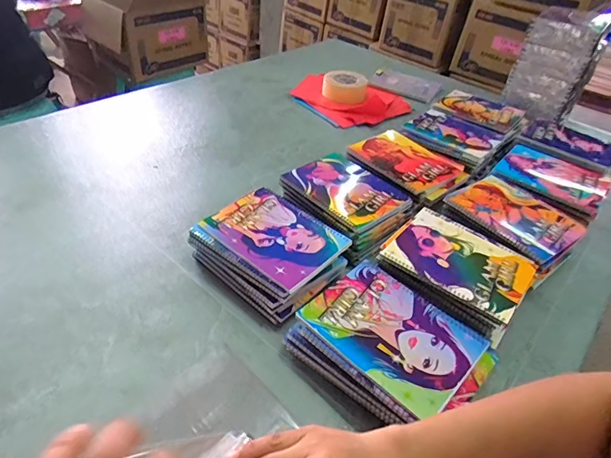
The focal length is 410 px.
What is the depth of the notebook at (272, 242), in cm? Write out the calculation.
Endpoints: (192, 227), (351, 244)
Actual size ~ 24.7 cm
Size in the image = sqrt((351 - 192)**2 + (244 - 227)**2) = 160 px
Depth = focal length * actual size / size in the image = 410 * 24.7 / 160 = 63.3 cm
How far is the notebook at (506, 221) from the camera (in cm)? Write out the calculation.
Endpoints: (468, 185), (568, 250)
Actual size ~ 20.9 cm
Size in the image = sqrt((568 - 468)**2 + (250 - 185)**2) = 119 px
Depth = focal length * actual size / size in the image = 410 * 20.9 / 119 = 72.0 cm
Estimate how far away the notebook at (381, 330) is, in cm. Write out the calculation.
Endpoints: (323, 291), (457, 391)
Actual size ~ 20.9 cm
Size in the image = sqrt((457 - 323)**2 + (391 - 291)**2) = 167 px
Depth = focal length * actual size / size in the image = 410 * 20.9 / 167 = 51.3 cm
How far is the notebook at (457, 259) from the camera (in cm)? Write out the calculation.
Endpoints: (398, 230), (524, 296)
Actual size ~ 21.6 cm
Size in the image = sqrt((524 - 398)**2 + (296 - 230)**2) = 142 px
Depth = focal length * actual size / size in the image = 410 * 21.6 / 142 = 62.4 cm
